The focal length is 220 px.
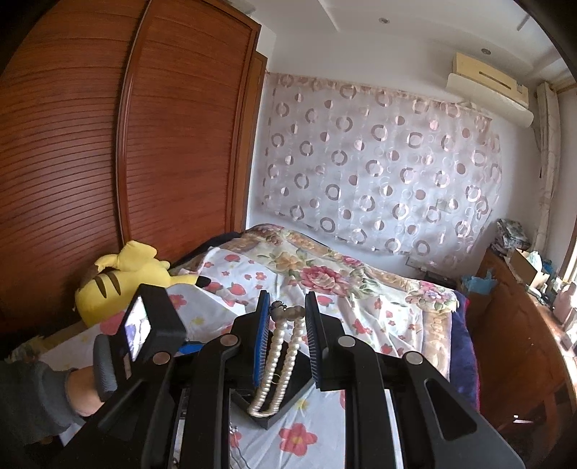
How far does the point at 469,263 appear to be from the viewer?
1.52 meters

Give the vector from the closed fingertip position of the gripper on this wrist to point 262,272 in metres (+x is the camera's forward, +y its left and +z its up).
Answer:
(0.948, 0.124, -0.104)

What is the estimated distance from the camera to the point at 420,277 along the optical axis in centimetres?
181.5

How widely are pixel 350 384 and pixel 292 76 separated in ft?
7.74

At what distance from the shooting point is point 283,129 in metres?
1.96

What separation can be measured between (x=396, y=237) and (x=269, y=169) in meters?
1.40

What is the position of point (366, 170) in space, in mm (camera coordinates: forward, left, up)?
(1766, -682, 626)

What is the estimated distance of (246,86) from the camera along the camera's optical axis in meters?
1.03

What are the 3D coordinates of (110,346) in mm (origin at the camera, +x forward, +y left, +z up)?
(157, 184, -108)

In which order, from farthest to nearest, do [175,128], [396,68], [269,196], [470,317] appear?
[269,196], [396,68], [470,317], [175,128]

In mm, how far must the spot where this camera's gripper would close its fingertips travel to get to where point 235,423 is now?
269

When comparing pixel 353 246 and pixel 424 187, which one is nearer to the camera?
pixel 424 187

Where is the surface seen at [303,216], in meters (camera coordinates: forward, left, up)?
(2.180, -0.160, 0.266)

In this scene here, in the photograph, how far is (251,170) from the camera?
2265mm

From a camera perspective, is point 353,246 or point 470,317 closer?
point 470,317

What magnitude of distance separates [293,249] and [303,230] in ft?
3.09

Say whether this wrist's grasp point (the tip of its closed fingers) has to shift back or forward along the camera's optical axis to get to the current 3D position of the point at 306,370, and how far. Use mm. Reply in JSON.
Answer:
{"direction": "forward", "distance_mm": 182}

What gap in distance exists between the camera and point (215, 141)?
1.04 meters

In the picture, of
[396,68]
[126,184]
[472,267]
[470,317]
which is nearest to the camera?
[126,184]

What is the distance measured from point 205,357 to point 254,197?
2.38 m

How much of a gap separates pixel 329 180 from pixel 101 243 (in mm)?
1805

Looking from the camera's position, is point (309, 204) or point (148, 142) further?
point (309, 204)

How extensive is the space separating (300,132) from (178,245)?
151.8 cm

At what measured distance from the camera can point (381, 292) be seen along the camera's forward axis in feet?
3.49

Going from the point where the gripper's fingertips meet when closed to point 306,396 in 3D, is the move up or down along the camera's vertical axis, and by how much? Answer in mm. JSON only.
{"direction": "down", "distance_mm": 217}

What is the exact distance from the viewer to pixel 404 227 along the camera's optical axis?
69.51 inches

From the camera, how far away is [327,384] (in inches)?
2.54
